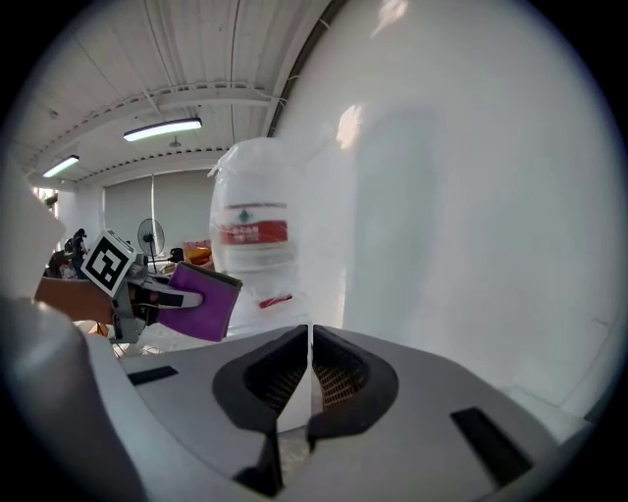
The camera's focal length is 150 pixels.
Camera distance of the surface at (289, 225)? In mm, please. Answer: 398 mm
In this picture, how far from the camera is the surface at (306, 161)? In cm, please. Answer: 101.8 cm
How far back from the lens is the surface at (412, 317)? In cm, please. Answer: 38.0 cm
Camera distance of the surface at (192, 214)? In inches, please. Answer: 115.8 in
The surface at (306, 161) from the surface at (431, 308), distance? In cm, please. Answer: 115.4 cm
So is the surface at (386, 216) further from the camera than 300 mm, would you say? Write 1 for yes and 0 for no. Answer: 1
